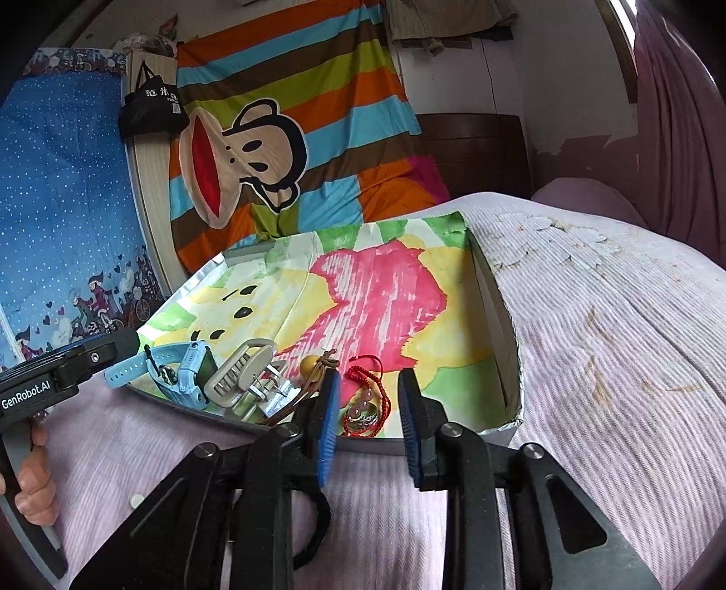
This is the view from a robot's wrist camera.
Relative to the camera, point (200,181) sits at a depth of 42.1 in.
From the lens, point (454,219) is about 11.5 in away.
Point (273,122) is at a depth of 45.8 in.
